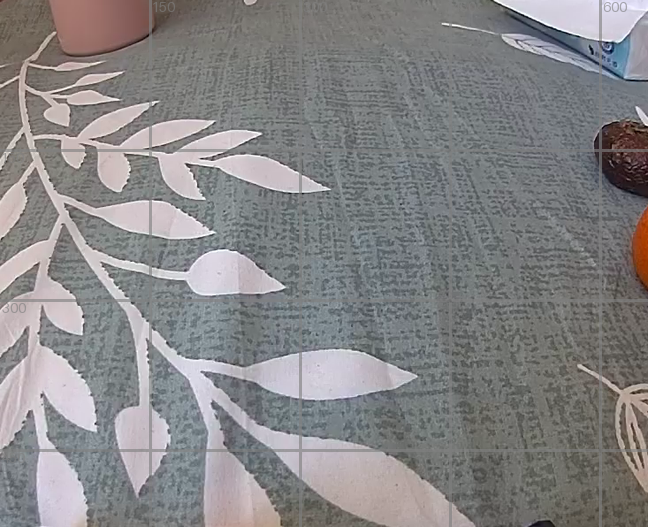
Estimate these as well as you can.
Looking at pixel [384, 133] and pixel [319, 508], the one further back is pixel [384, 133].
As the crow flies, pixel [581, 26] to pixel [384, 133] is 163 mm.
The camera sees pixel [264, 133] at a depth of 215 mm.
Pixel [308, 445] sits 119 mm from the camera.
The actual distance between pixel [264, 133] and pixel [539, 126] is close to 122 mm.
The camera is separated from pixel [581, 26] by 273 mm.
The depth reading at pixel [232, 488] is 110 mm.
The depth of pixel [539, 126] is 232 mm.
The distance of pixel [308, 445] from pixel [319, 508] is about 16 mm.
